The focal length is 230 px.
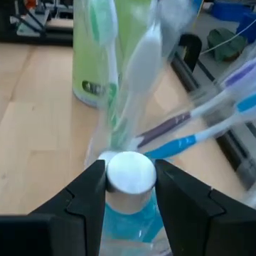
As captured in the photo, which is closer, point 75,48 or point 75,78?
point 75,48

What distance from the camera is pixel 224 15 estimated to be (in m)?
3.547

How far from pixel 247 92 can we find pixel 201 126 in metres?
0.225

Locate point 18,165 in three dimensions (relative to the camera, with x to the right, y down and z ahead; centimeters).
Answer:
(-12.5, 4.3, 25.0)

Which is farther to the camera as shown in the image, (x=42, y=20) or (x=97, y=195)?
(x=42, y=20)

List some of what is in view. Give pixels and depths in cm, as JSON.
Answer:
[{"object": "small blue tube", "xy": [129, 174], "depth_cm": 9.9}]

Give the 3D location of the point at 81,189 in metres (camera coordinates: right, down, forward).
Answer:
(-0.015, 0.020, 0.072)

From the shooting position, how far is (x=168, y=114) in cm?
37.0

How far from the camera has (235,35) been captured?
271.1 centimetres

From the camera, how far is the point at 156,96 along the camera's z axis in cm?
40.6

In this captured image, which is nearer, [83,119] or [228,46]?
[83,119]

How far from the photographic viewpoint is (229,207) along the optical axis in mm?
65

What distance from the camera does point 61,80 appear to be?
15.55 inches

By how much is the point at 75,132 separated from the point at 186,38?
0.367 meters

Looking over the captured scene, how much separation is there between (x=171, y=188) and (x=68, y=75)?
14.51 inches

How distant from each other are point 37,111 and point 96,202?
282 mm

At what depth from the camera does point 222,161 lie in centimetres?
31.1

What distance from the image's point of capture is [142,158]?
10.5cm
